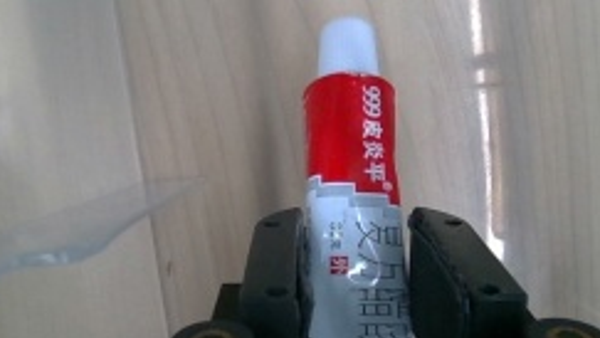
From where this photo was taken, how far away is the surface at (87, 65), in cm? Roughly 13.9 centimeters.
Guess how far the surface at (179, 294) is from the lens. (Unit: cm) Roughly 14.6 centimeters.
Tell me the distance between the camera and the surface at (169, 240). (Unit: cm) Roughly 14.5 centimeters.
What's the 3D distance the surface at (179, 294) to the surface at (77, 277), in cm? Roughly 2.7 centimeters.
